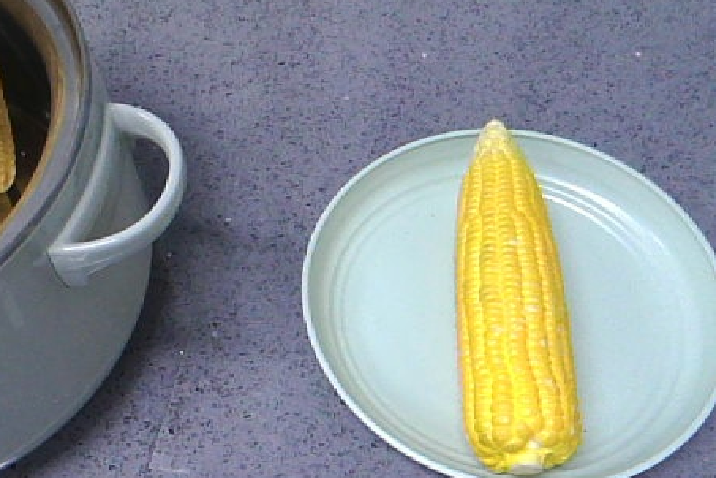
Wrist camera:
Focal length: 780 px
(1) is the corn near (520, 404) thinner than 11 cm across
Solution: yes
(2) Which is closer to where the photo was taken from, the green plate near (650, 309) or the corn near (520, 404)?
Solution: corn
